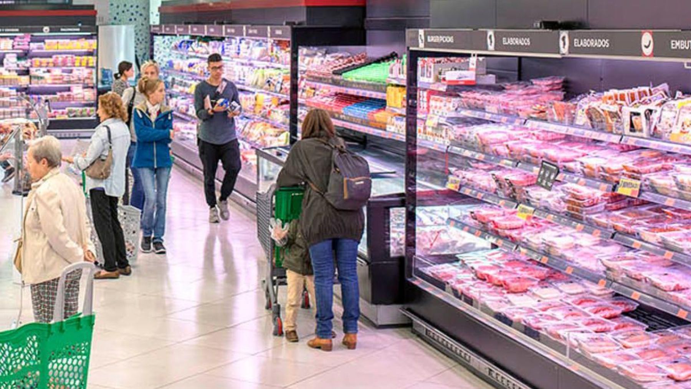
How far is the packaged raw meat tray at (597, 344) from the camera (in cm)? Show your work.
Edges: (575, 344), (619, 343)
Real size ≈ 21.9 cm
Size in pixels = √((619 − 575)² + (344 − 343)²) = 44 px
Focal length ≈ 1120 px
Depth = focal length × real size ÷ size in pixels = 1120 × 21.9 ÷ 44 = 557.5 cm
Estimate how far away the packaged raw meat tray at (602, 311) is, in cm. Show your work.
Edges: (583, 310), (622, 312)
Real size ≈ 20.8 cm
Size in pixels = √((622 − 583)² + (312 − 310)²) = 39 px
Depth = focal length × real size ÷ size in pixels = 1120 × 20.8 ÷ 39 = 597.3 cm
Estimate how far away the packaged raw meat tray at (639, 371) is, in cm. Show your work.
Edges: (618, 370), (665, 373)
Real size ≈ 22.2 cm
Size in pixels = √((665 − 618)² + (373 − 370)²) = 47 px
Depth = focal length × real size ÷ size in pixels = 1120 × 22.2 ÷ 47 = 529.0 cm
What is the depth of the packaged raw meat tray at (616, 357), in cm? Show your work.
Edges: (596, 361), (636, 355)
Real size ≈ 19.8 cm
Size in pixels = √((636 − 596)² + (361 − 355)²) = 40 px
Depth = focal length × real size ÷ size in pixels = 1120 × 19.8 ÷ 40 = 554.4 cm
